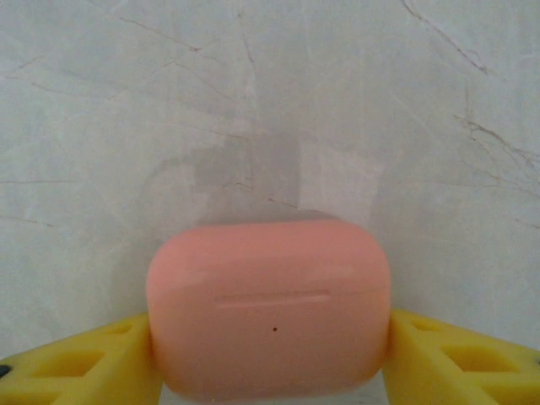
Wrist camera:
[request] Depth of pixel (520, 80) from the viewer?
[reply] 9.5 cm
[request] the depth at the salmon-pink charging case near (269, 296)?
[reply] 7.3 cm
[request] From where this photo was taken, how far away is pixel (262, 305)?
[reply] 7.3 cm
[request] Pixel (336, 110) is how far from the camera?
[reply] 9.2 cm
[request] which of pixel (209, 297) and pixel (504, 294) does the camera see from farther away
[reply] pixel (504, 294)
[request] In this photo, does pixel (328, 74) lie less than 5 cm from the point the shot was taken from? (Y/N)
[reply] N
[request] How far is it from pixel (262, 305) over to pixel (336, 110)?
[reply] 5.6 cm
